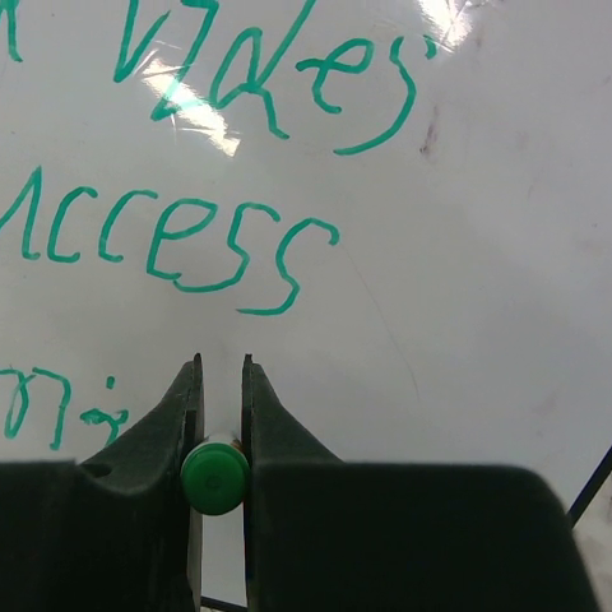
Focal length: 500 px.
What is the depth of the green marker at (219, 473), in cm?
8.1
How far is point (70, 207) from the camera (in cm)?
17.9
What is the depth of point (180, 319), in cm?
19.1
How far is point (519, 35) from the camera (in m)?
0.156
